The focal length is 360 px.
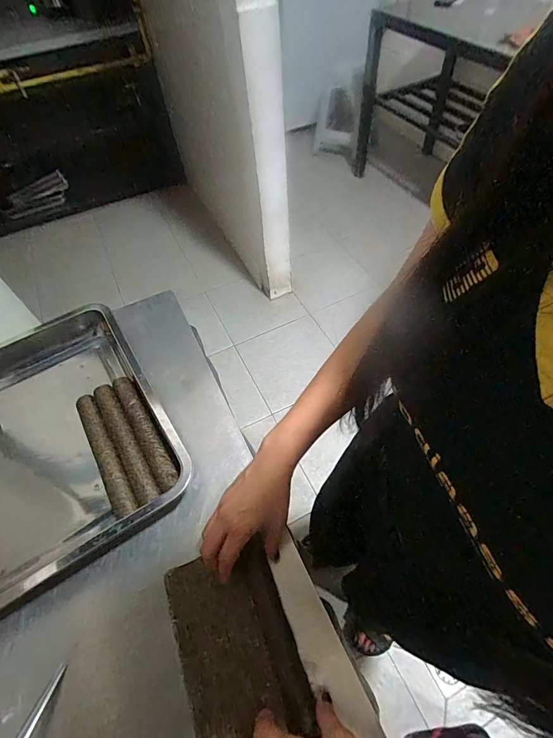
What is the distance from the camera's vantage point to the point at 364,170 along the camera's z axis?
2.089 metres

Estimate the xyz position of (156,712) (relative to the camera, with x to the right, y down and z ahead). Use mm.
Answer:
(-120, 342, 359)

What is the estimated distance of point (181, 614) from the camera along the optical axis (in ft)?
1.321

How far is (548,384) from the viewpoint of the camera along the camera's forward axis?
0.154 meters

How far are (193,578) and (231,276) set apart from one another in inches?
67.77

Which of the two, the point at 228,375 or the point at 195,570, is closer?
the point at 195,570

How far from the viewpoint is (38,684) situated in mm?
374

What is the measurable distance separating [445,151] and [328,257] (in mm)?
886

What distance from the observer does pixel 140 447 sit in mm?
487

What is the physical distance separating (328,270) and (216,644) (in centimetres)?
172.4

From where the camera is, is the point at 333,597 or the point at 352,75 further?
the point at 352,75

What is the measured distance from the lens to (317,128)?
222.9 cm

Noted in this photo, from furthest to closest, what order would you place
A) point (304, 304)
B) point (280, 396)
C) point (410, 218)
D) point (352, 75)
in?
1. point (352, 75)
2. point (410, 218)
3. point (304, 304)
4. point (280, 396)

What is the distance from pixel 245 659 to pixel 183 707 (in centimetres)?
7.1

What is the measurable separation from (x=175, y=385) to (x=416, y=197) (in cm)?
191.3

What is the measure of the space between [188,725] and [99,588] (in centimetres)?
16.6

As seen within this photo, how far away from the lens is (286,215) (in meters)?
1.476

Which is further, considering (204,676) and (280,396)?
(280,396)

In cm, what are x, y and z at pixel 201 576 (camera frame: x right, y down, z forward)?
(-8.7, 24.3, 42.0)

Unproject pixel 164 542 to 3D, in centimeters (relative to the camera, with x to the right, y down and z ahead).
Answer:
(-13.8, 21.3, 44.2)

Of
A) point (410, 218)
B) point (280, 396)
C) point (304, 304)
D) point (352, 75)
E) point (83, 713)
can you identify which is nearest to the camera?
point (83, 713)

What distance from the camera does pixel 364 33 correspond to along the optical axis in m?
2.124

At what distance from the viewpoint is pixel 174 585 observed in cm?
41.5
